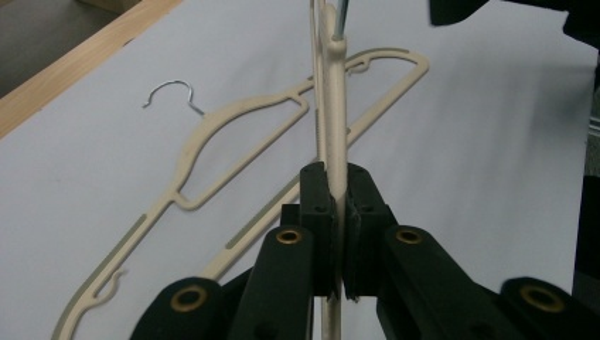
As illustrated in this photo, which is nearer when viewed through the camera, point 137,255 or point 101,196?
point 137,255

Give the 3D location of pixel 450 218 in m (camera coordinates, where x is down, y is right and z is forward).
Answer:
(0.038, 0.116, 0.236)

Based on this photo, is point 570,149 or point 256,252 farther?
point 570,149

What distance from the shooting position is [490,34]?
13.77 inches

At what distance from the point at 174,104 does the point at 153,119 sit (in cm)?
2.7

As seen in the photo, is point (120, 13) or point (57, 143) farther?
point (120, 13)

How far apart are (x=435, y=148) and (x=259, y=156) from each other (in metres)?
0.16

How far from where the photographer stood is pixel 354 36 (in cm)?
36.4

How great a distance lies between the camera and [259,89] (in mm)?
326

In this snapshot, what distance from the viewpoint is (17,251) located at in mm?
244

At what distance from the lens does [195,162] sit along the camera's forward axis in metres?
0.28

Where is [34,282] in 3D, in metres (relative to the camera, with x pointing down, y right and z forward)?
(0.085, -0.200, 0.230)

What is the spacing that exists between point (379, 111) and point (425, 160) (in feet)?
0.22

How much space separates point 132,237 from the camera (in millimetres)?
243

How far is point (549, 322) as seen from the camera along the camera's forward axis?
5.2 centimetres

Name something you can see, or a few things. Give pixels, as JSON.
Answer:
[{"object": "cream plastic hanger", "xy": [333, 133]}]

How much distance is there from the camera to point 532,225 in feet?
0.75

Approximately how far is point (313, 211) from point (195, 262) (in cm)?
18.1
